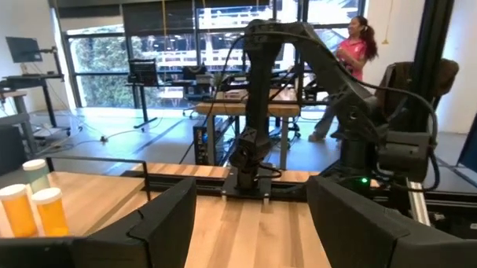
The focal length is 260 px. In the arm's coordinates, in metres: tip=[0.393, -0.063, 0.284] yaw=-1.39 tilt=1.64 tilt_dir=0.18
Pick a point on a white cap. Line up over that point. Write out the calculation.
White cap: at (46, 196)
Where the gripper would land: below the picture
Error right in the picture ≈ -0.216 m
Error up in the picture ≈ 0.156 m
Picture right, in the arm's axes = (cos(yaw), sin(yaw)) = (cos(-1.39), sin(-1.39)) = (0.180, -0.984)
Picture up, in the arm's axes = (-sin(yaw), cos(yaw)) = (0.984, 0.180)
Move = error right * picture right + error up * picture up = -0.216 * (0.180, -0.984) + 0.156 * (0.984, 0.180) = (0.115, 0.241) m
Goal = tip + move = (0.393, -0.063) + (0.115, 0.241) = (0.508, 0.178) m
Distance to move = sqrt(0.115^2 + 0.241^2) = 0.267 m
Lined up before moving (within 0.02 m)? 0.267 >= 0.02, so no
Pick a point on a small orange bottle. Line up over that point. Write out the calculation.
Small orange bottle: at (11, 195)
Where the gripper would land: below the picture
Error right in the picture ≈ -0.260 m
Error up in the picture ≈ 0.160 m
Picture right, in the arm's axes = (cos(yaw), sin(yaw)) = (cos(-1.39), sin(-1.39)) = (0.180, -0.984)
Picture up, in the arm's axes = (-sin(yaw), cos(yaw)) = (0.984, 0.180)
Move = error right * picture right + error up * picture up = -0.260 * (0.180, -0.984) + 0.160 * (0.984, 0.180) = (0.111, 0.285) m
Goal = tip + move = (0.393, -0.063) + (0.111, 0.285) = (0.504, 0.222) m
Distance to move = sqrt(0.111^2 + 0.285^2) = 0.306 m
Lined up before moving (within 0.02 m)? 0.306 >= 0.02, so no
